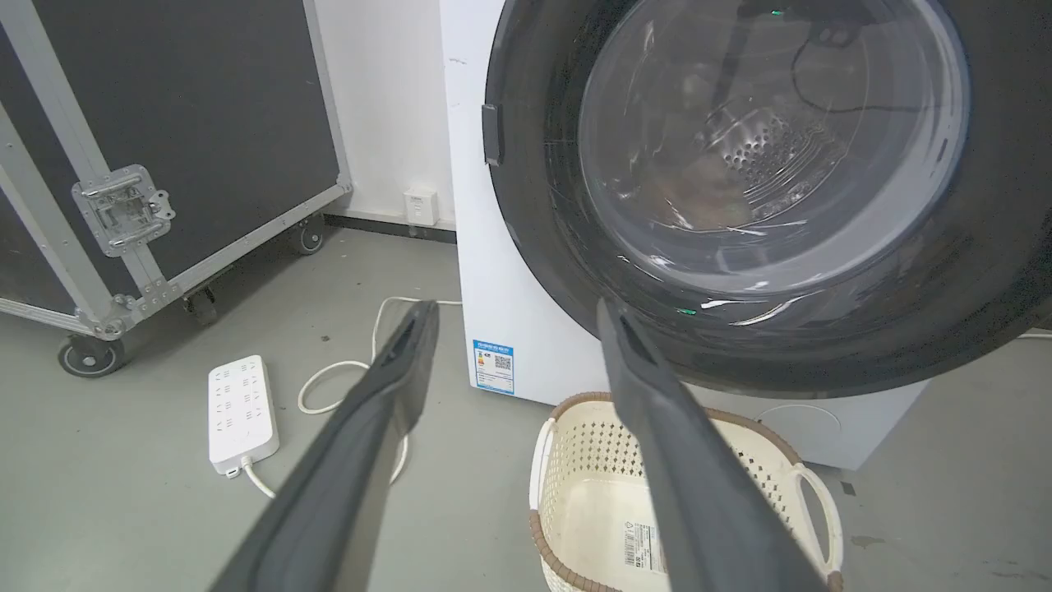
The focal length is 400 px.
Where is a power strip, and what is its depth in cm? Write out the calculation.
Pixel: (242, 428)
Edges: (209, 422), (273, 411)
Apparent size = √((273 − 209)² + (422 − 411)²) = 65 px
True size ≈ 10.5 cm
Distance from the camera = focal length × true size ÷ apparent size = 400 × 10.5 ÷ 65 = 64.6 cm
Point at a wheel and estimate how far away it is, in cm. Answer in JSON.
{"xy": [89, 356], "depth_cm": 75.4}
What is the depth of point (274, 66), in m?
0.894
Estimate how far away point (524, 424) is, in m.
0.679
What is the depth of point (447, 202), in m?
1.177
